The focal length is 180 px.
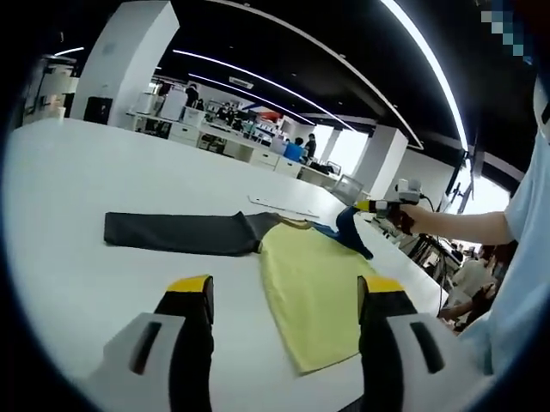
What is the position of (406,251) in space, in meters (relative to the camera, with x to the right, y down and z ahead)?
(1.727, 0.693, 2.045)

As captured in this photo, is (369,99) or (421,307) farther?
(369,99)

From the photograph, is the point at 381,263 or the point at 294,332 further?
the point at 381,263

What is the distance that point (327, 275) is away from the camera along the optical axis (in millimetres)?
367

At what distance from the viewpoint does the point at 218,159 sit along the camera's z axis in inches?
36.65

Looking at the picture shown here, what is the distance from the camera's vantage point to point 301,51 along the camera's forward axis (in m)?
2.491

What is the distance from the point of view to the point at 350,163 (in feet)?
17.885

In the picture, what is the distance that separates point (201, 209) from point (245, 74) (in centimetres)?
558.5

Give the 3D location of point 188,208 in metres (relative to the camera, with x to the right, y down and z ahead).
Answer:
(-0.223, 0.015, 0.384)

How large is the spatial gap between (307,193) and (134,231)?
0.884 meters

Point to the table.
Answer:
(69,189)

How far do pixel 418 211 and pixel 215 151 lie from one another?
15.777 feet

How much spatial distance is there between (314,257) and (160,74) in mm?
6941

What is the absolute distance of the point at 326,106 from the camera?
16.124 feet

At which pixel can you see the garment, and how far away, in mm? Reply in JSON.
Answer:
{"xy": [305, 275], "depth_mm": 338}

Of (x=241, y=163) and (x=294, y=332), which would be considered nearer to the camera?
(x=294, y=332)

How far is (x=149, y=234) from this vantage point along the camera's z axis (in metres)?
0.248

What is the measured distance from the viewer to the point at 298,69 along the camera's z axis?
324.9 centimetres

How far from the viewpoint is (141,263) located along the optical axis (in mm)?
190
